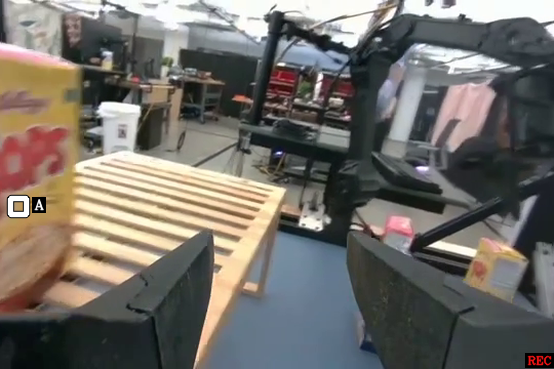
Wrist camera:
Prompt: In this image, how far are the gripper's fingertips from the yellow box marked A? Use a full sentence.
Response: The Euclidean distance from the gripper fingertips to the yellow box marked A is 12.5 centimeters.

